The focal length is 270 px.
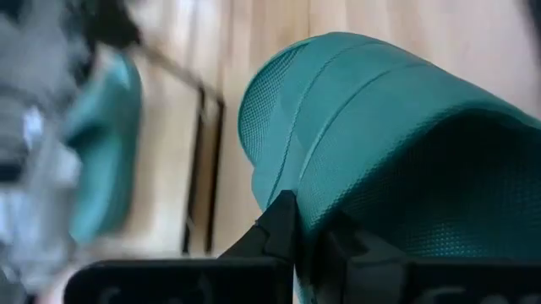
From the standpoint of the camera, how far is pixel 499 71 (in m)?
0.211

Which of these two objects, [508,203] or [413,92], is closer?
[413,92]

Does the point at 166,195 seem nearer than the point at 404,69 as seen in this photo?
No

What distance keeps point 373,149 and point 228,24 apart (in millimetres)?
381

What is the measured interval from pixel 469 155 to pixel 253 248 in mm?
99

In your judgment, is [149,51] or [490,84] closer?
[490,84]

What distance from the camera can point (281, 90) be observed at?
0.132 metres

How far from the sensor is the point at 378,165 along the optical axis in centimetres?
7.1

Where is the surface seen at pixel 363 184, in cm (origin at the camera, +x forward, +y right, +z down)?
(7.4, 2.4, 0.8)

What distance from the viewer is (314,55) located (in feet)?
0.394

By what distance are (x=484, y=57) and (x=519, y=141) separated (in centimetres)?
16.7

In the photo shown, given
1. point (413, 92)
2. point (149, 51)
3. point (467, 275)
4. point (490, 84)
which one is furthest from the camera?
point (149, 51)

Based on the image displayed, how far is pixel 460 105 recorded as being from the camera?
70mm

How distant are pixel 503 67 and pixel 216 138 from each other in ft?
0.938

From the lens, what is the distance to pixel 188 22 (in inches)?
17.70

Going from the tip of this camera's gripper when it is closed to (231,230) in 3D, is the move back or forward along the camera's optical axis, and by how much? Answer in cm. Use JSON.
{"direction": "forward", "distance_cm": 19.0}

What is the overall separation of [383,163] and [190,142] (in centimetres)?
26.0

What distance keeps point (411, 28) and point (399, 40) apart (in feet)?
0.047

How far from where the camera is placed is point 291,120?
11.6 cm

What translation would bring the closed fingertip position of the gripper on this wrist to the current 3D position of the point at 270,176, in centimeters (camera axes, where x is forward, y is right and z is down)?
(1.1, -1.1, -1.0)

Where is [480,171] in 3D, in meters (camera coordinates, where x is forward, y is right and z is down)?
(0.108, 0.083, 0.007)

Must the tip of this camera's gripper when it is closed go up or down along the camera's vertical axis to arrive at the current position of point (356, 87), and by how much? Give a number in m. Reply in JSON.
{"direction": "up", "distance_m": 0.042}

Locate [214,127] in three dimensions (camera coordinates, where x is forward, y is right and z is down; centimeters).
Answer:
(34.0, -7.3, -3.4)

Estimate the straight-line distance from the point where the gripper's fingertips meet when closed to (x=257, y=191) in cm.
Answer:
2.7

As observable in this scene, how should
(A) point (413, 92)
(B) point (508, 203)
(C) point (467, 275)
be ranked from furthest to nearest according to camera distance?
1. (B) point (508, 203)
2. (A) point (413, 92)
3. (C) point (467, 275)

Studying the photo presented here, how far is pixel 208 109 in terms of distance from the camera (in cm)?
33.1

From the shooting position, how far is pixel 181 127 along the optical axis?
31.6 centimetres
